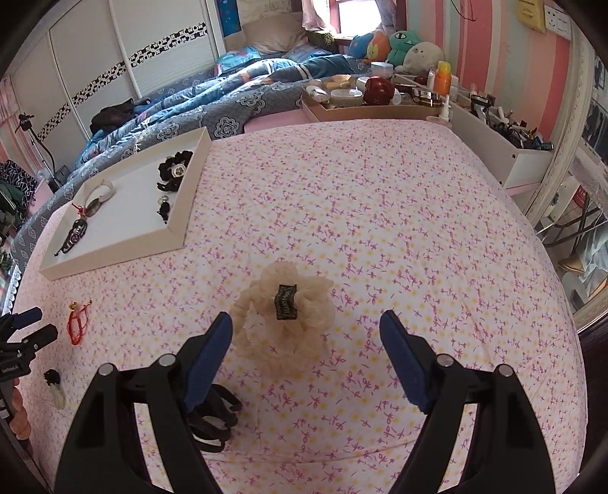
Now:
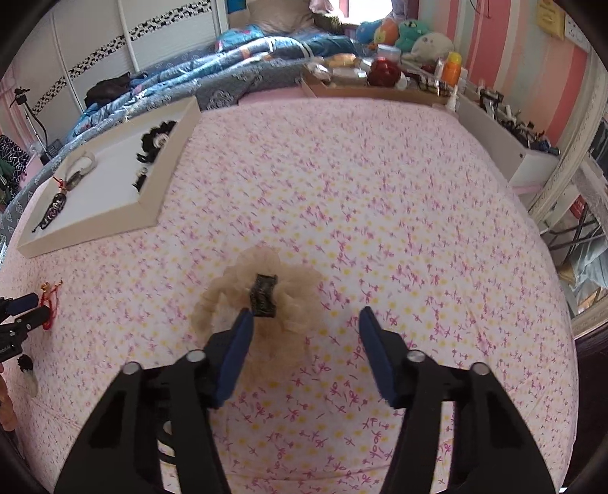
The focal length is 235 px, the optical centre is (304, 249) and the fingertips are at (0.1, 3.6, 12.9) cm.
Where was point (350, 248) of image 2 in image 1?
[356, 259]
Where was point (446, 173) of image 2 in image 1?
[440, 185]
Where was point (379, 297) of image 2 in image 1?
[383, 298]
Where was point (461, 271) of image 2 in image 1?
[455, 271]
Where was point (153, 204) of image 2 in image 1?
[180, 230]
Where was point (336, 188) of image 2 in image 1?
[342, 207]
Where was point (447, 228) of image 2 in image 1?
[442, 234]
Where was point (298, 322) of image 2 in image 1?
[316, 322]
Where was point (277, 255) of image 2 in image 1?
[295, 268]
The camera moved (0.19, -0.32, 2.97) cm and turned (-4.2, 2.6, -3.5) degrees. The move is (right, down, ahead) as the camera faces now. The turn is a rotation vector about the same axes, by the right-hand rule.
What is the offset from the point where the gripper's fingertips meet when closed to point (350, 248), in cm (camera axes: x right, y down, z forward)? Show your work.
Match in image 1: (356, 259)
Lens distortion: small
With the camera's turn undone = (356, 259) rotated by (4.2, -2.6, 3.5) degrees = (345, 245)
Disparity in x = 345 - 350 = -5 px, too small to triangulate
Depth ≈ 16.7 cm
Right of the camera = (x - centre x) · depth / focal length = (350 - 304) · 16.7 / 235 = 3.3 cm
Down from the camera = (y - centre y) · depth / focal length = (248 - 249) · 16.7 / 235 = -0.1 cm
From the fingertips = (right, down, depth) - fingertips = (3.3, -0.1, 16.7) - (0.1, 3.6, 12.9) = (3.2, -3.7, 3.8) cm
Between the fingers? no
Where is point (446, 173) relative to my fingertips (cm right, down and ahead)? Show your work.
Match in image 1: (440, 185)
Lens distortion: too large to triangulate
Depth ≈ 21.2 cm
Right of the camera ≈ 15.5 cm
Down from the camera ≈ -8.3 cm
From the fingertips = (right, down, depth) - fingertips = (15.5, -8.3, 21.2) - (0.1, 3.6, 12.9) = (15.4, -11.9, 8.3) cm
Between the fingers? no
